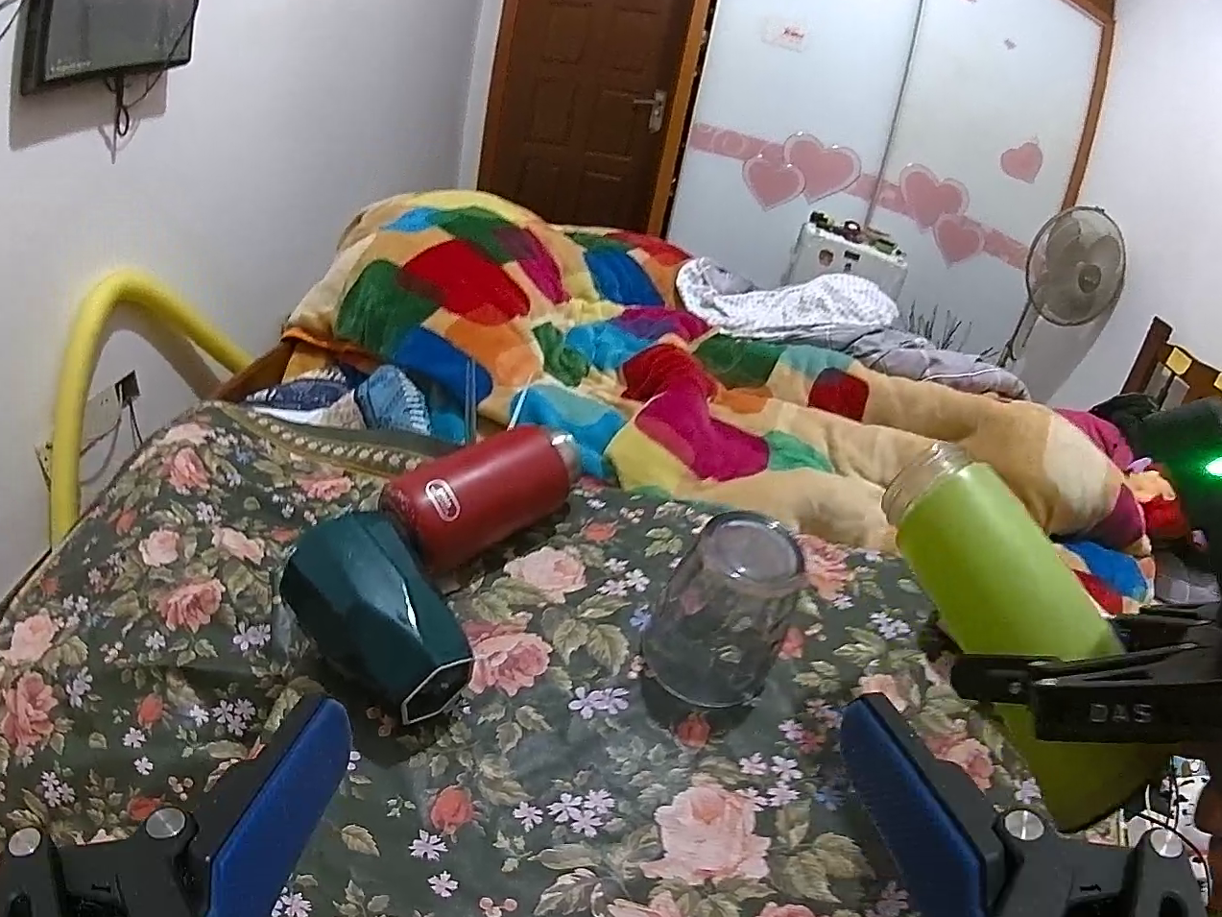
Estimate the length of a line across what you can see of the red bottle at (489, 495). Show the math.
Real size ≈ 5.8 cm
Edge pixels: (463, 448), (512, 534)
Size in the image = sqrt((512 - 463)^2 + (534 - 448)^2) = 99 px
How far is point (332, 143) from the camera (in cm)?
140.4
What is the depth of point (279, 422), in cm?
59.9
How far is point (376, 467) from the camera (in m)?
0.56
